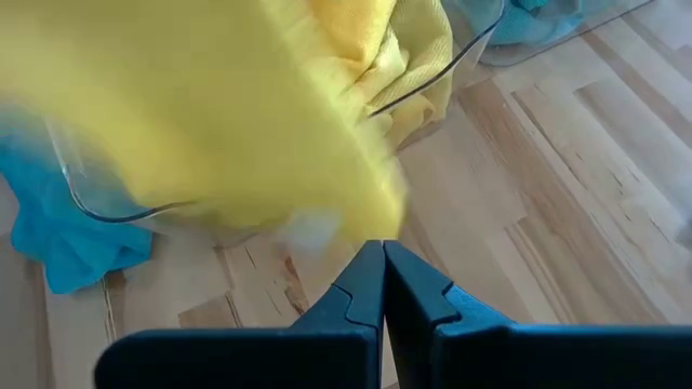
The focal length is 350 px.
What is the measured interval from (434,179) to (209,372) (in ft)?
0.830

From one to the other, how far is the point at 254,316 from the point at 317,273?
0.052 meters

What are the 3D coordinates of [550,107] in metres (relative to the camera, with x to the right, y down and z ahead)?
(0.165, -0.073, 0.290)

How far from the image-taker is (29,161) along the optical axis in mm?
273

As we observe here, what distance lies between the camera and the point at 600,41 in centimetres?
31.2

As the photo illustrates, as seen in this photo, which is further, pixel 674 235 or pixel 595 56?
pixel 595 56

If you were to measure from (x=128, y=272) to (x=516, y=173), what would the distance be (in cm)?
30.4

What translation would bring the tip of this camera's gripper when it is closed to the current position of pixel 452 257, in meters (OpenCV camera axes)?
(0.061, 0.026, 0.142)

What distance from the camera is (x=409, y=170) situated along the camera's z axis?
0.912ft

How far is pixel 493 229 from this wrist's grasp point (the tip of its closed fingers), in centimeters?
17.4

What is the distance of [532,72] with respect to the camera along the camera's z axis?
11.97 inches

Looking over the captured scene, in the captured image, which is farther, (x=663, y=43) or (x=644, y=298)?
(x=663, y=43)

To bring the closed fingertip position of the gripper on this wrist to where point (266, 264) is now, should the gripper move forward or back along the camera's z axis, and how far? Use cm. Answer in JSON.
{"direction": "forward", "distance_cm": 14.7}

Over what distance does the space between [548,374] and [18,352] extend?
1.115 feet

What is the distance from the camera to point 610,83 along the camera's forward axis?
0.968 ft

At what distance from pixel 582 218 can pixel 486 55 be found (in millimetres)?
162

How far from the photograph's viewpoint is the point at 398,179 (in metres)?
0.276

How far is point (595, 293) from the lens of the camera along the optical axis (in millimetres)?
236

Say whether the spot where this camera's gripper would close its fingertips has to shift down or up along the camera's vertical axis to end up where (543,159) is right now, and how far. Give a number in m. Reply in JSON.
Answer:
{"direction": "up", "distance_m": 0.047}

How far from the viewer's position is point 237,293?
0.821 feet

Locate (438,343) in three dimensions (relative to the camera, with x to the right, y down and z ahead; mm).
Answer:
(14, 24, 57)

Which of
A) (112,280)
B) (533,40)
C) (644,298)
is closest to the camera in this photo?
(644,298)

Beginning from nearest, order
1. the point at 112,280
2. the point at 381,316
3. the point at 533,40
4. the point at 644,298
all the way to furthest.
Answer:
the point at 381,316, the point at 644,298, the point at 112,280, the point at 533,40

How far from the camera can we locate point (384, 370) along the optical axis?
0.227 metres

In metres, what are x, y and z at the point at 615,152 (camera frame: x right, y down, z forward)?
(0.206, -0.033, 0.272)

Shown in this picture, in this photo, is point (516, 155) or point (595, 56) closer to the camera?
point (516, 155)

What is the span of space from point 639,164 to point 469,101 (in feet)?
0.450
